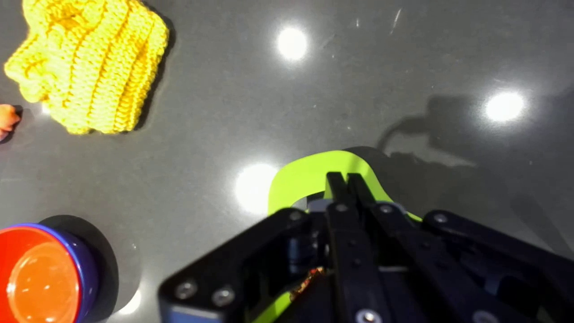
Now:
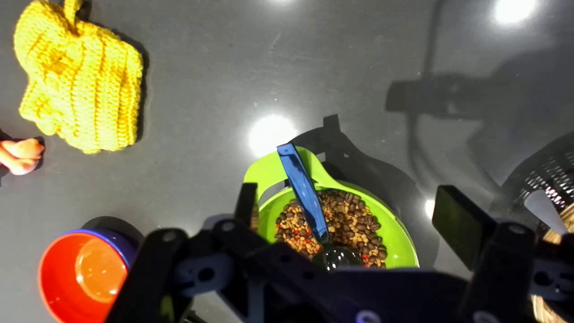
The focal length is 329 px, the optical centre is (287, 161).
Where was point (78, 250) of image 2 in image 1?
[23, 251]
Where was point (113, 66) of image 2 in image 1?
[133, 35]
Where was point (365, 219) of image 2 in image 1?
hidden
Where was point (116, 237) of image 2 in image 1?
[77, 245]
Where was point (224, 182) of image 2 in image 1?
[231, 195]
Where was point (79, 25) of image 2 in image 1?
out of view
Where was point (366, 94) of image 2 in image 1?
[422, 116]
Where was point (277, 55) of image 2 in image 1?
[325, 57]
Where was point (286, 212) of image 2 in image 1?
hidden
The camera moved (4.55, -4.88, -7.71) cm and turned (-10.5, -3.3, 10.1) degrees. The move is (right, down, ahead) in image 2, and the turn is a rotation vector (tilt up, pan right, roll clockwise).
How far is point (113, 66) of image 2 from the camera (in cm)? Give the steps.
Same point in image 1: (133, 35)
Lens distortion: small
Without the rotation = (133, 35) rotated by (10.5, 3.3, -10.1) degrees = (118, -5)
Shift in y = -5 - 66 = -71 px
Pixels from centre = -5 - 161 = -166 px
Depth = (focal length · move down - pixels from centre · move ahead) / shift = (329 · (-4.88) - (-166) · (-7.71)) / (-71) = (-1605.52 - 1279.86) / (-71) = -2885.38 / (-71) = 40.6 cm
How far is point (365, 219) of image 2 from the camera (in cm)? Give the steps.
Same point in image 1: hidden, so can't triangulate
Estimated depth ≈ 38.7 cm
